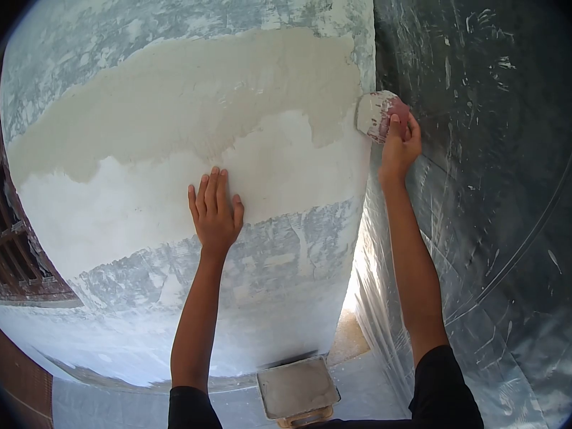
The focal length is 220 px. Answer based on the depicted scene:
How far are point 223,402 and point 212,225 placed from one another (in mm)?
1410

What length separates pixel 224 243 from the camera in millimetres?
408

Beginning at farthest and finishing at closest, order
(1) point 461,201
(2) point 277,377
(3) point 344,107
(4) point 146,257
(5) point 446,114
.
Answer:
1. (2) point 277,377
2. (4) point 146,257
3. (3) point 344,107
4. (1) point 461,201
5. (5) point 446,114

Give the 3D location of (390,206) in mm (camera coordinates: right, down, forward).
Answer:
(178, -15, 344)

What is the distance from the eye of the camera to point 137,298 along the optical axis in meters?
0.479

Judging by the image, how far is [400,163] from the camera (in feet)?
1.060

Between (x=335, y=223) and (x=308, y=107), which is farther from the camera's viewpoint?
(x=335, y=223)

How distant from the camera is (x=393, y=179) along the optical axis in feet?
1.082

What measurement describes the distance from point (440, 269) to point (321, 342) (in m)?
0.730

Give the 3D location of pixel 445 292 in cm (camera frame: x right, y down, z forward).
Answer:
(37.0, 18.0, 39.0)

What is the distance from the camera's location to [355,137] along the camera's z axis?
405 mm

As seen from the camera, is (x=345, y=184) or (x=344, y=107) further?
(x=345, y=184)

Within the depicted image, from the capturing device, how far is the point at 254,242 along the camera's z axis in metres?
0.483

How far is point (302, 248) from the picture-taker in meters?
0.530

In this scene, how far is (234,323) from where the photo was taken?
2.082 ft

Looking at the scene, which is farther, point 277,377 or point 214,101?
point 277,377

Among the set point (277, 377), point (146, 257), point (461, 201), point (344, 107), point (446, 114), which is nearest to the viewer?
point (446, 114)

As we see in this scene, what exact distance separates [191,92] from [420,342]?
54.3cm

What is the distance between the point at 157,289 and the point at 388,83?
28.77 inches

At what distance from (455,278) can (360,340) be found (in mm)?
1423

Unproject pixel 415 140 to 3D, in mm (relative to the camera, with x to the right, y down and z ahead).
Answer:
(227, -133, 322)

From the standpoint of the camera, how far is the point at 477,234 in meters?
0.258

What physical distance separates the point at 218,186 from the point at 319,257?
326 millimetres
